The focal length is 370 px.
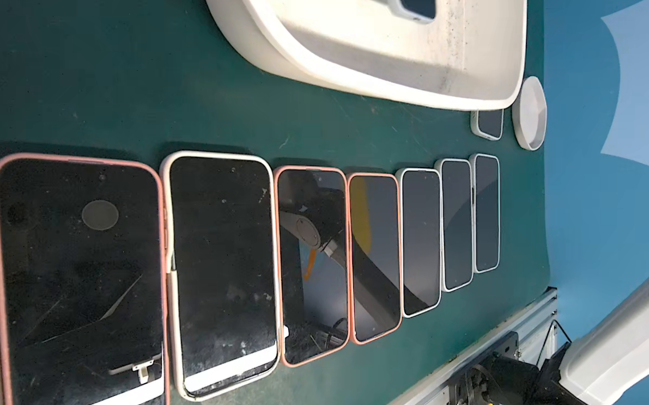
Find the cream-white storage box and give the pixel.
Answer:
[286,18]

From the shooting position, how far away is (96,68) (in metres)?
0.214

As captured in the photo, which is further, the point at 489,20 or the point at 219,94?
the point at 489,20

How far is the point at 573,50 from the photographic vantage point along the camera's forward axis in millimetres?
621

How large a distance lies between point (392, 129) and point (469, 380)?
0.326 meters

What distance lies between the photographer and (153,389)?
8.80 inches

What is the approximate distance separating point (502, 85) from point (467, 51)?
6.6cm

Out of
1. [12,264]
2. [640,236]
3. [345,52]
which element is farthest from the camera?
[640,236]

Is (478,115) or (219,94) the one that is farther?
(478,115)

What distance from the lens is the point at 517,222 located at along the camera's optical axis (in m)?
0.572

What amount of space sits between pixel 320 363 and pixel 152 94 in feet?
0.757

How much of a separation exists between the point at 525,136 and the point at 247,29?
511 mm

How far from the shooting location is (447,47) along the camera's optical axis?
16.91 inches

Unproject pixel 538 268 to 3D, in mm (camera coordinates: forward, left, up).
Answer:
(632, -390, -114)

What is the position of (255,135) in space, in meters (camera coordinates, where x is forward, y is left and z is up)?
(0.275, 0.049, 0.044)

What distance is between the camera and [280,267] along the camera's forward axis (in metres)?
0.281

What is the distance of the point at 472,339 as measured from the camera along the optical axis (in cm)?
48.4

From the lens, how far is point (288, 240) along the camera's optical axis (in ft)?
0.939
